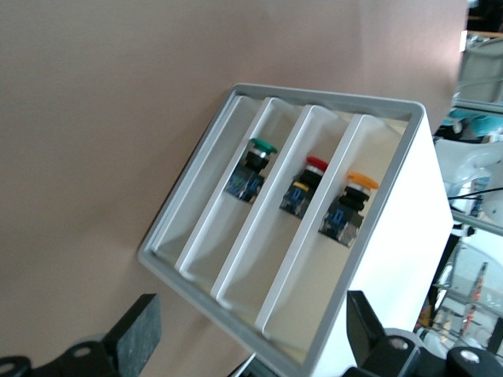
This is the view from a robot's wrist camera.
Question: I need to center on the button at x=349, y=207. Shift left or right?
Answer: right

Question: Along the approach direction, how far is the button at x=349, y=207 past the fingertips?
Answer: 19.7 centimetres

